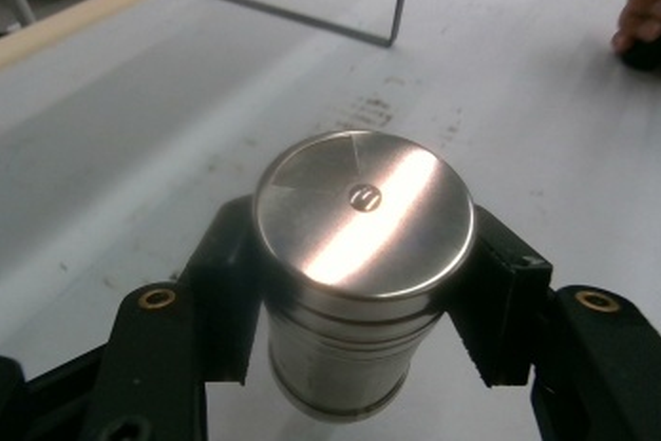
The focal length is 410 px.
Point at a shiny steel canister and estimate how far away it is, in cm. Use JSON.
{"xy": [377, 265], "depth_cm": 6.9}
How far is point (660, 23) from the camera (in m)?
0.293
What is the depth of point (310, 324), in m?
0.074
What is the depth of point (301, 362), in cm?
8.6
